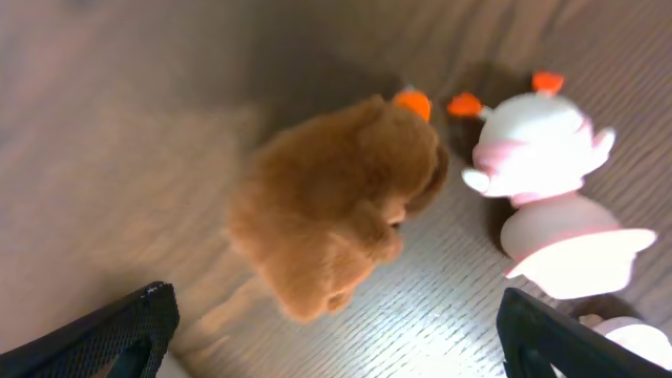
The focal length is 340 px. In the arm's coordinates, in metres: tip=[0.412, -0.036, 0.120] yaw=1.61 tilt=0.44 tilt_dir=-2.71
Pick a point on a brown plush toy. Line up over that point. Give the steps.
Brown plush toy: at (336, 205)
Going straight down, the gripper lands at: (355, 265)
Gap right in the picture: about -0.008 m
Gap up in the picture: about 0.025 m
Picture right, in the arm's axes = (cos(yaw), sin(yaw)) = (cos(1.61), sin(1.61)) = (-0.039, 0.999)
Picture up, in the arm's axes = (-sin(yaw), cos(yaw)) = (-0.999, -0.039)
Move = gap right * picture right + gap up * picture up = -0.008 * (-0.039, 0.999) + 0.025 * (-0.999, -0.039) = (-0.025, -0.009) m
Goal = tip + move = (0.412, -0.036) + (-0.025, -0.009) = (0.387, -0.045) m
Length of the move = sqrt((-0.025)^2 + (-0.009)^2) = 0.027 m
Lined up before moving (within 0.02 m)? 0.027 >= 0.02, so no
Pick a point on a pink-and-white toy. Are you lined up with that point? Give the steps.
Pink-and-white toy: at (551, 200)
Going straight down, the gripper lands at: (355, 265)
Gap right in the picture: about 0.093 m
Gap up in the picture: about 0.027 m
Picture right, in the arm's axes = (cos(yaw), sin(yaw)) = (cos(1.61), sin(1.61)) = (-0.039, 0.999)
Picture up, in the arm's axes = (-sin(yaw), cos(yaw)) = (-0.999, -0.039)
Move = gap right * picture right + gap up * picture up = 0.093 * (-0.039, 0.999) + 0.027 * (-0.999, -0.039) = (-0.031, 0.092) m
Goal = tip + move = (0.412, -0.036) + (-0.031, 0.092) = (0.381, 0.056) m
Length of the move = sqrt((-0.031)^2 + 0.092^2) = 0.097 m
Lined up (within 0.02 m)? 0.097 >= 0.02, so no
